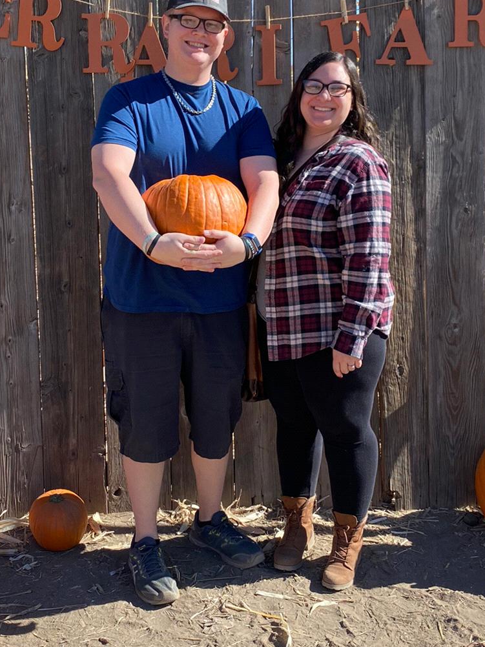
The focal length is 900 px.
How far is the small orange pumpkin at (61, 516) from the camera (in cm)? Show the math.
Edges: (58, 488), (58, 551)
Actual size ~ 25.6 cm
Size in the image = 551 - 488 = 63 px
Depth = focal length * actual size / size in the image = 900 * 25.6 / 63 = 365.7 cm
